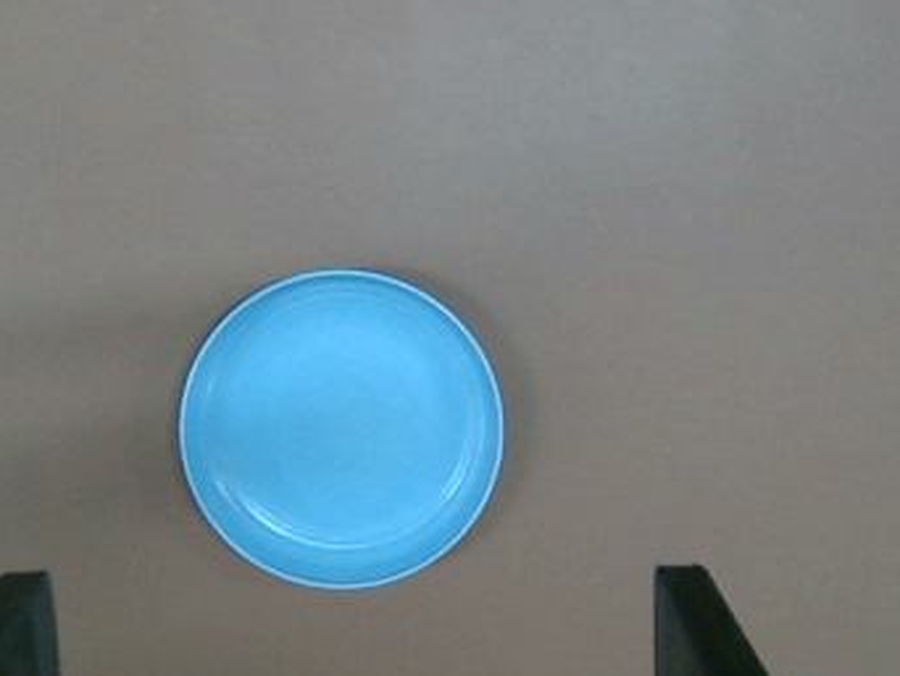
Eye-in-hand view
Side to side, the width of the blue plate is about 197 mm.
